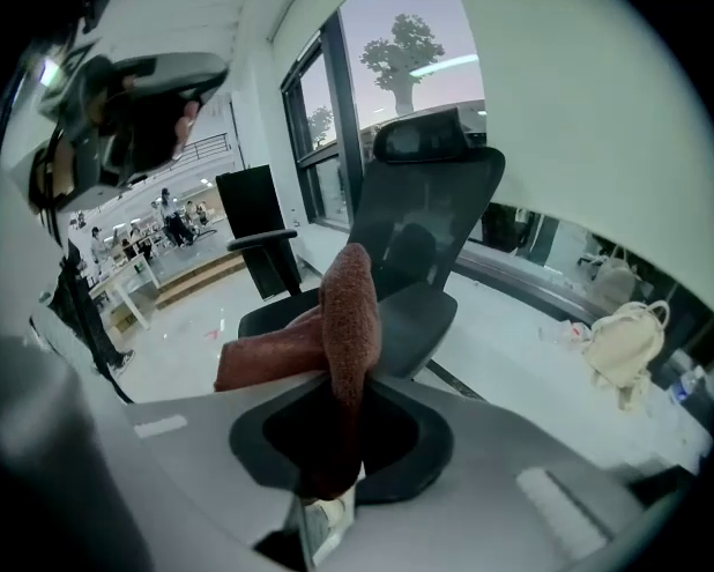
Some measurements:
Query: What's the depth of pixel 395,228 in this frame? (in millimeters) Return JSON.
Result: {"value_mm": 559}
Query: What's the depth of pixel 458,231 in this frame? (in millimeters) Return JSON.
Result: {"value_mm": 412}
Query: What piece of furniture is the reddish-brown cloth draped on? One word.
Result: Chair
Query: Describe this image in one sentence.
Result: A fisheye view of a bright indoor space with a reddish-brown cloth over a dark mesh office chair by a window, a cream bag on the floor to the right, and people near tables in the background.
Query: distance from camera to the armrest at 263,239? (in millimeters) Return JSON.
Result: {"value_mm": 530}
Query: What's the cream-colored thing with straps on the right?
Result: A bag
